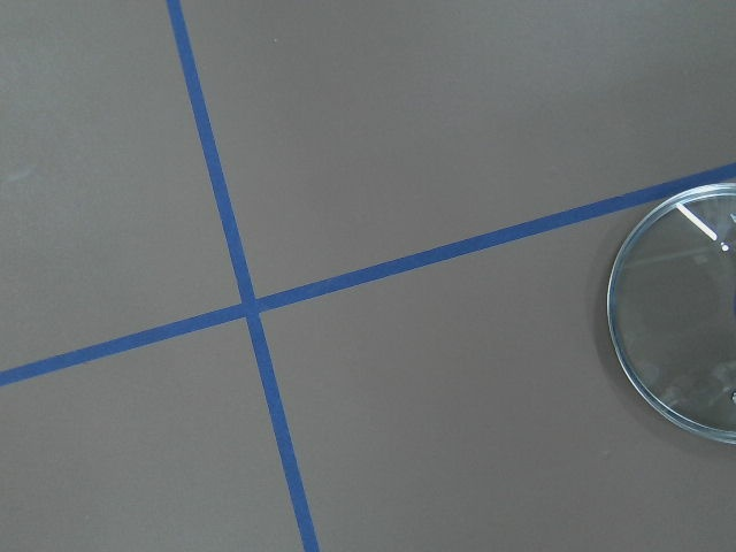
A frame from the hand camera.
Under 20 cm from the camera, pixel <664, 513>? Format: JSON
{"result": false}
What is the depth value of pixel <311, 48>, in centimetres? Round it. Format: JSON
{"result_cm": 39}
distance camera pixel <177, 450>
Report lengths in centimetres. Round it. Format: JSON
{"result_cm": 37}
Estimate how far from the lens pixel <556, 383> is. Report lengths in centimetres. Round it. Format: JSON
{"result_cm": 36}
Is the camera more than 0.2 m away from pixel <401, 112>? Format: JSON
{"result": true}
